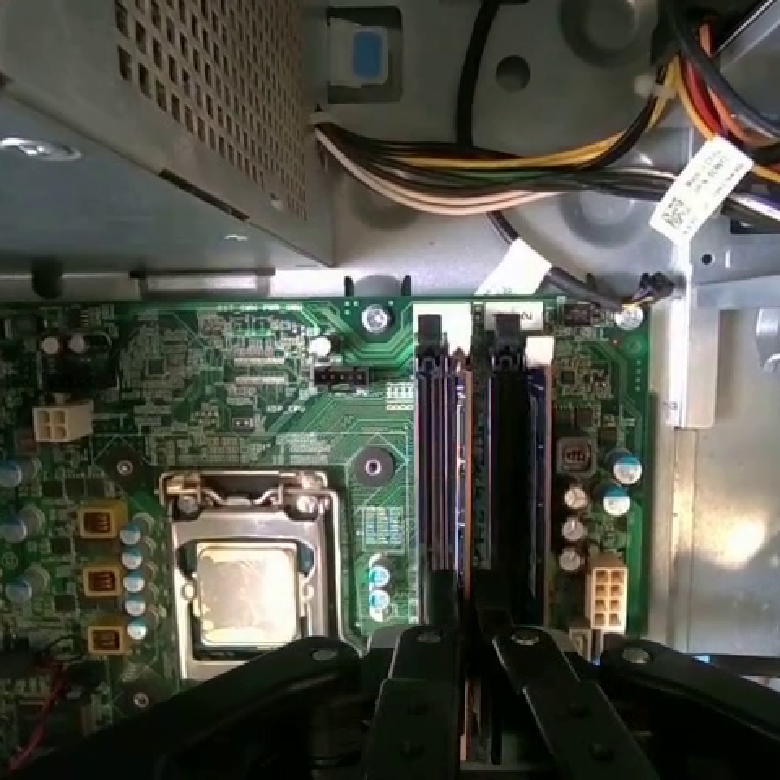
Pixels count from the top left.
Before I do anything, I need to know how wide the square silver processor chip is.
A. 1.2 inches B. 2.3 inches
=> A
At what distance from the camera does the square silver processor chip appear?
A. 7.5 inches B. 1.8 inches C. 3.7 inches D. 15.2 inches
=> A
